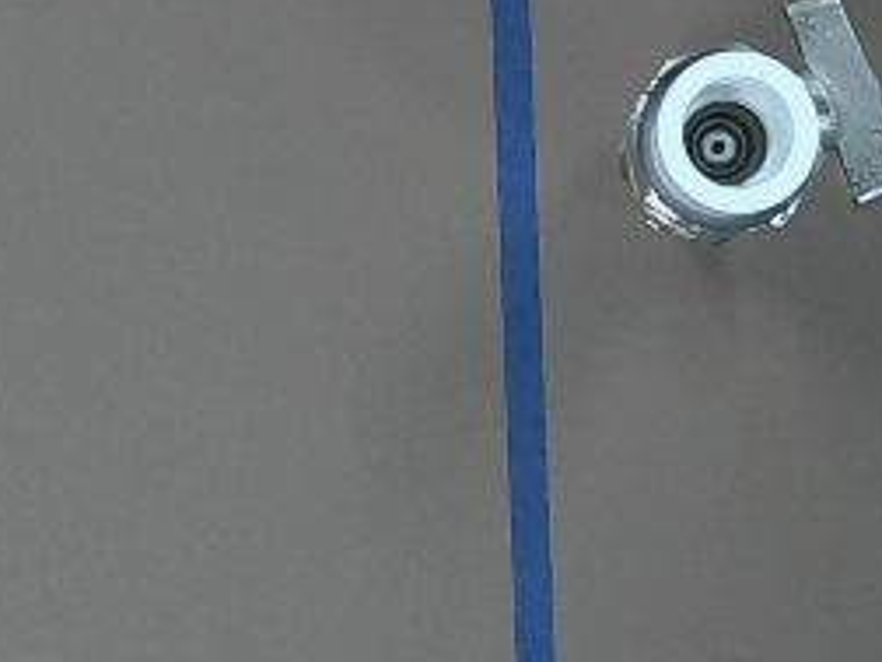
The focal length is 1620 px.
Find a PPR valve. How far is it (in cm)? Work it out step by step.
Pixel: (729, 141)
Endpoints: (727, 46), (780, 224)
Span in the image = √((780 − 727)² + (224 − 46)²) = 186 px
Real span ≈ 3.9 cm
Depth = focal length × real span / span in the image = 1620 × 3.9 / 186 = 34.0 cm
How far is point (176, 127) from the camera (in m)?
0.416
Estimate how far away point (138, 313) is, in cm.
41.5
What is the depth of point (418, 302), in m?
0.418
